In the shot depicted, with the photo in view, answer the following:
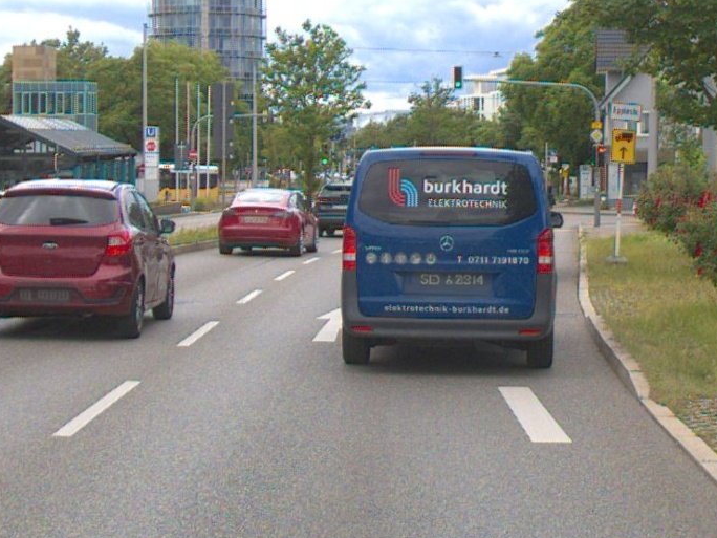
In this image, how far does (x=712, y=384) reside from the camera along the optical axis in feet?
43.2

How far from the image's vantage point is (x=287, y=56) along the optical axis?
65275 millimetres

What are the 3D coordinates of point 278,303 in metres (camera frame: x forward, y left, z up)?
(22.89, 1.08, -0.44)

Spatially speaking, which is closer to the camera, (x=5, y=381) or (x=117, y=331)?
(x=5, y=381)

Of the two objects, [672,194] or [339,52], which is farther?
[339,52]

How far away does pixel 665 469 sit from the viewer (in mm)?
9602

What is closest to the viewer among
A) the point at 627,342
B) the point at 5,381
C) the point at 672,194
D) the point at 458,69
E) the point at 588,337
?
the point at 5,381

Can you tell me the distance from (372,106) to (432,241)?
51.7 meters

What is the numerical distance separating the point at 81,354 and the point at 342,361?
2400mm

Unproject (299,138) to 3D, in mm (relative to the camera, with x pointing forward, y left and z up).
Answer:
(63803, 2220, 4679)

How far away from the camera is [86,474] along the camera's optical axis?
361 inches

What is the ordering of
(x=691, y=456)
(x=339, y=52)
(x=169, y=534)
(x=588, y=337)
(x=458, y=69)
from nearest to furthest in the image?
(x=169, y=534)
(x=691, y=456)
(x=588, y=337)
(x=339, y=52)
(x=458, y=69)

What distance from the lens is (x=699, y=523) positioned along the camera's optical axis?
799cm

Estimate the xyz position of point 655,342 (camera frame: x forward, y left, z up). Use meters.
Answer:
(16.00, -2.82, -0.66)

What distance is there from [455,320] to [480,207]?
911mm

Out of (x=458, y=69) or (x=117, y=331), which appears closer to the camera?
(x=117, y=331)

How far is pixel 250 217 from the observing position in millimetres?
36606

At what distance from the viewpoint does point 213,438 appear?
1049 cm

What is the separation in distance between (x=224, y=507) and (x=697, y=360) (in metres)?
7.29

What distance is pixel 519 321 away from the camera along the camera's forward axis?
13.9 metres

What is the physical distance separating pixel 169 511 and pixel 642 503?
2.35 m

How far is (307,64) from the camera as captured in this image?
64.3 meters

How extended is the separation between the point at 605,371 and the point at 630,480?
19.3 ft
